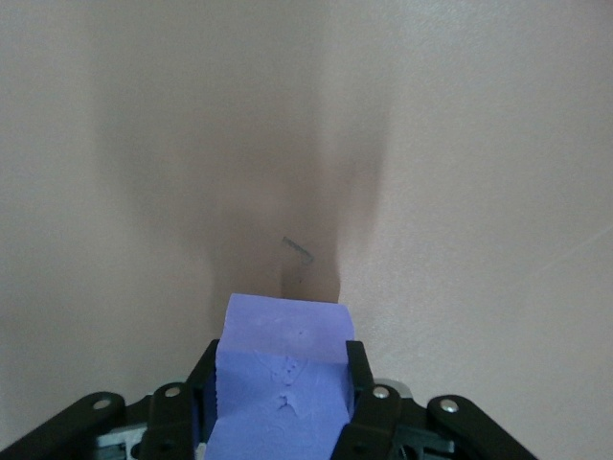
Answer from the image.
Quick sanity check: the spot at pixel (x=162, y=133) more than 13 inches out from the camera? Write 1 for yes and 0 for no. Answer: 0
Compute the depth of the spot at pixel (x=31, y=396) in camera coordinates. Use inches. A rough figure will do. Just the number. Answer: 9
Let me know the depth of the spot at pixel (x=561, y=41). Use inches. A rough figure will do. Just the number. Answer: 7
Camera-to-spot at pixel (x=201, y=230) range, in inches? A rough figure will do. Just the number. Answer: 8
